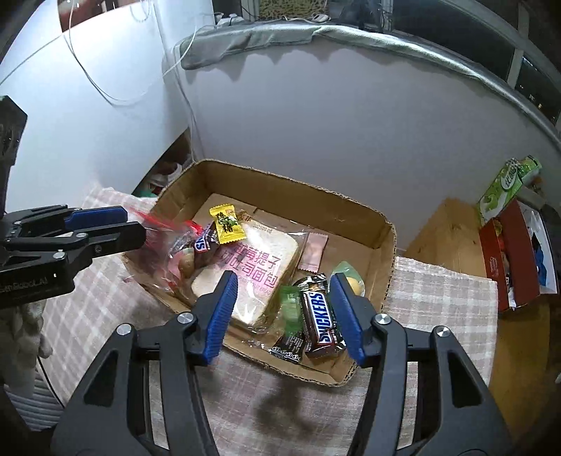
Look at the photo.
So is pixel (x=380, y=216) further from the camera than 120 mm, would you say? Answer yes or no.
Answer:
yes
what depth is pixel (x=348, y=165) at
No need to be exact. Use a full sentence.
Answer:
The estimated depth of pixel (x=348, y=165) from the camera is 659 mm.
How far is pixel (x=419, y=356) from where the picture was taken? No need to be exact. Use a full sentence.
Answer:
Pixel (x=419, y=356) lies at roughly 60 mm from the camera.
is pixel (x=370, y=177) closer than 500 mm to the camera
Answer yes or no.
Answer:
no
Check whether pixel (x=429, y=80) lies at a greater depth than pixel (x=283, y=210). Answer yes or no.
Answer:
yes
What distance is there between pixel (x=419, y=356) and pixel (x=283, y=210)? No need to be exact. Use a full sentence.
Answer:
The direct distance between pixel (x=419, y=356) and pixel (x=283, y=210) works out to 228 mm.
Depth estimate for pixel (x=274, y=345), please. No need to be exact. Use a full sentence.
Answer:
The range from the camera to pixel (x=274, y=345) is 182 mm.
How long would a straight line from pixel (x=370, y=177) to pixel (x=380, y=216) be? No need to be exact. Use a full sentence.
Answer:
The straight-line distance between pixel (x=370, y=177) and pixel (x=380, y=216) is 519 mm.
